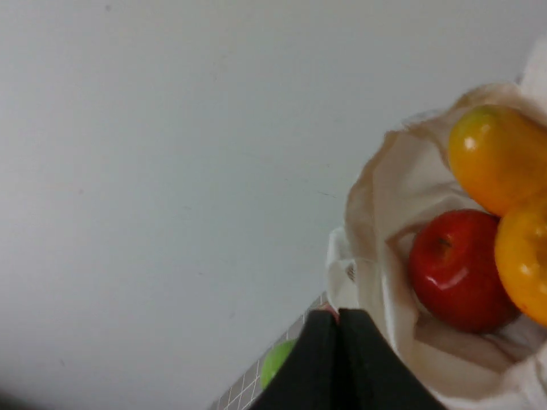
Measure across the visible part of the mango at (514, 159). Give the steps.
Actual span ~ 5.5 cm
Opposite edges: (492, 105), (530, 196)
Span in pixels = sqrt((530 - 492)**2 + (196 - 105)**2) = 99 px
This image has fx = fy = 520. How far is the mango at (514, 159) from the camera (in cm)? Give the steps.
Depth = focal length * actual span / span in pixels = 520 * 5.5 / 99 = 28.9 cm
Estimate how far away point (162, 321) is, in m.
0.73
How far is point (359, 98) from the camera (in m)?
0.52
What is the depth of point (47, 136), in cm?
56.0
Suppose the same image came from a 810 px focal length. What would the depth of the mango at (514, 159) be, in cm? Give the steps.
Depth = focal length * actual span / span in pixels = 810 * 5.5 / 99 = 45.0 cm
